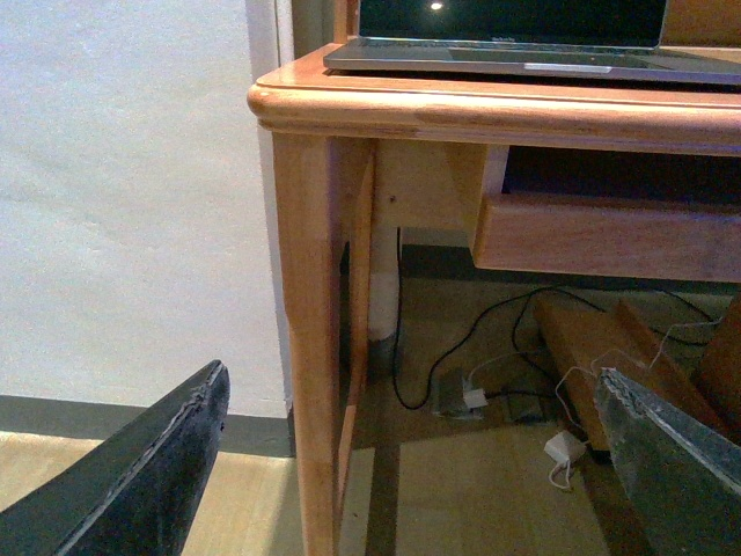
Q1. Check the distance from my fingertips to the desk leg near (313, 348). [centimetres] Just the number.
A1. 28.5

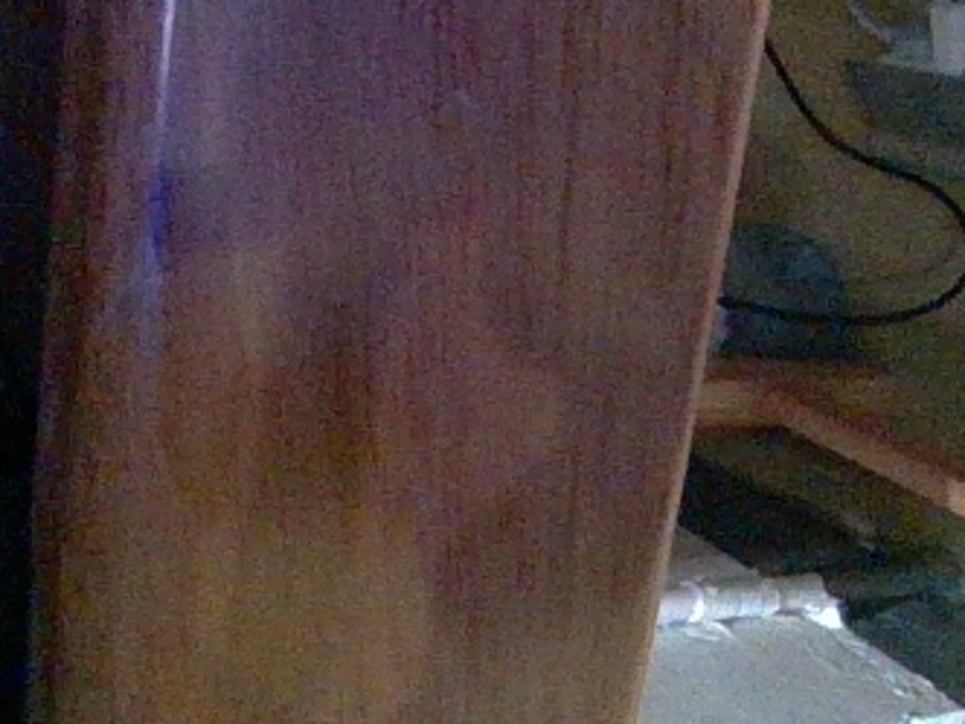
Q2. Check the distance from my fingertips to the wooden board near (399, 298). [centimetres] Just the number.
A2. 3.5

